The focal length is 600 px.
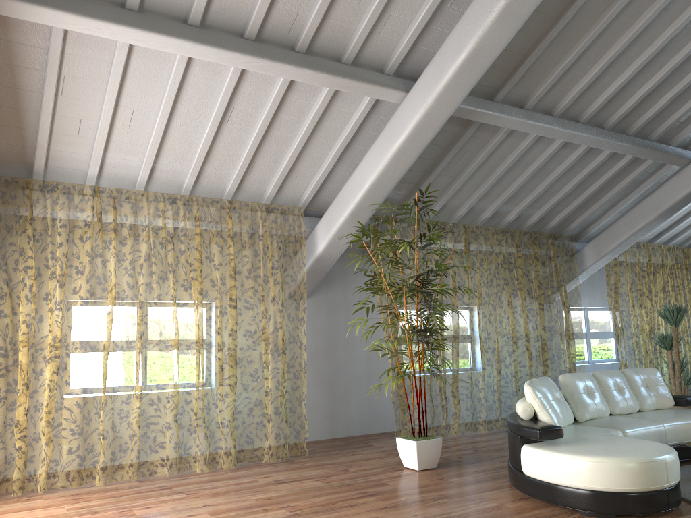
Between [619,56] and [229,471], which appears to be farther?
[619,56]

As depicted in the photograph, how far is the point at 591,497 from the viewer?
149 inches

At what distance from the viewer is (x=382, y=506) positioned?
13.6 feet

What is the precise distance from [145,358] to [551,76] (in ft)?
30.4

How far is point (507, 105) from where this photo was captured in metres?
5.89

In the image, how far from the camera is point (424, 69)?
532 cm

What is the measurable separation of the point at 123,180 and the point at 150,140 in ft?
2.05

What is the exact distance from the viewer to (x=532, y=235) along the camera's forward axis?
12666 mm

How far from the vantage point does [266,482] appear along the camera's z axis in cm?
496

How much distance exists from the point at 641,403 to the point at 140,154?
5.26m

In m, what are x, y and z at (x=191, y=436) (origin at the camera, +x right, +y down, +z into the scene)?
(-2.91, 3.34, 11.29)

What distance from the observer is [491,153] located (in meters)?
6.64

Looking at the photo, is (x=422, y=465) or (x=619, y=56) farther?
(x=619, y=56)

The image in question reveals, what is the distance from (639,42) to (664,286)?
11.8 metres

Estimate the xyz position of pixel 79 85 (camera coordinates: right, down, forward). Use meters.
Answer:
(-2.03, -1.32, 4.56)

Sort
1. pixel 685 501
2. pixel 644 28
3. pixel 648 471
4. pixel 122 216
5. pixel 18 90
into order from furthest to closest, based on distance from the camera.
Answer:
1. pixel 122 216
2. pixel 644 28
3. pixel 18 90
4. pixel 685 501
5. pixel 648 471

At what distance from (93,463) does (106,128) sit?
8715 millimetres

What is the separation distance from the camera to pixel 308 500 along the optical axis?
14.3 feet

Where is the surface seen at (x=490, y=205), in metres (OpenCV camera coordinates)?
(1.83, -0.68, 7.56)

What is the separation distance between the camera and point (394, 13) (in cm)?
474

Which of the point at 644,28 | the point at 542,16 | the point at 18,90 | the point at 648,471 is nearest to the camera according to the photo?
the point at 648,471

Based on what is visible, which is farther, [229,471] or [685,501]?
[229,471]

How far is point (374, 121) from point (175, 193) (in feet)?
6.74
